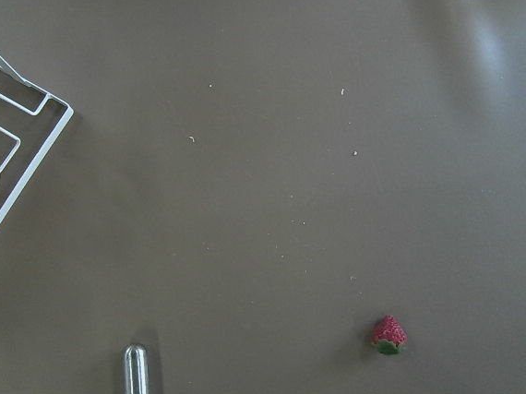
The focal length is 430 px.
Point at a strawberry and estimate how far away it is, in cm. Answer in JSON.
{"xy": [389, 337], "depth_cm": 41.5}
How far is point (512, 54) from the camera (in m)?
0.500
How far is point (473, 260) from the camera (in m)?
0.456
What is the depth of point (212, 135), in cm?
46.0
